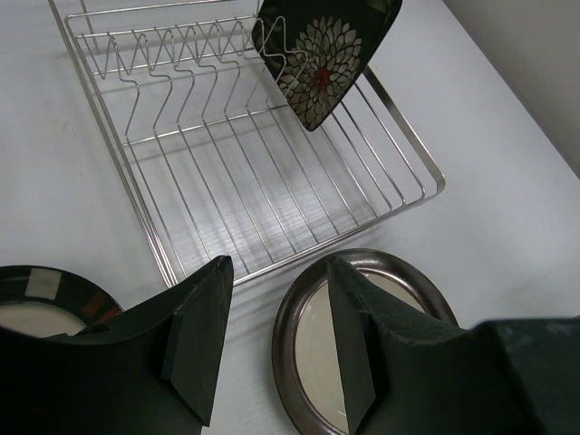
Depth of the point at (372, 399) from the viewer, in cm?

Somewhere near 6.8cm.

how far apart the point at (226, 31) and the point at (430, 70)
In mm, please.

I'd say 367mm.

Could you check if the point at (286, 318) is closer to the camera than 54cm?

Yep

